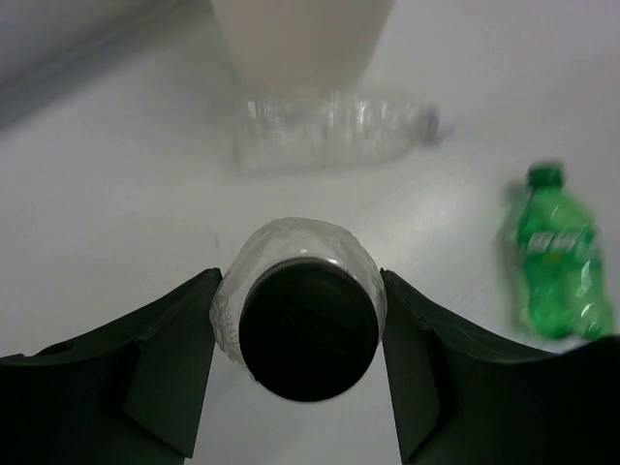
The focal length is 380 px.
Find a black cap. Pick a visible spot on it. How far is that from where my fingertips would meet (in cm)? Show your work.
Where the fingertips would meet: pixel (296, 280), depth ≈ 14.9 cm
Black cap: pixel (308, 326), depth ≈ 11.4 cm
Ahead = object depth - fingertip depth = 11.4 - 14.9 = -3.5 cm
Right of the fingertips ≈ 0.5 cm
Down from the fingertips ≈ 1.0 cm
Distance = √(ahead² + right² + down²) = √((-3.5)² + 0.5² + 1.0²) = 3.7 cm
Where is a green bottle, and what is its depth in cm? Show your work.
Location: (560, 280)
Opposite edges: (539, 163), (571, 334)
Size in pixels = √((571 - 539)² + (334 - 163)²) = 174 px
Real size ≈ 15.2 cm
Distance = focal length · real size / size in pixels = 380 · 15.2 / 174 = 33.2 cm
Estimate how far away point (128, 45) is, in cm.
40.3
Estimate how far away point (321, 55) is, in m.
0.308
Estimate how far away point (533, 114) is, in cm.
40.1
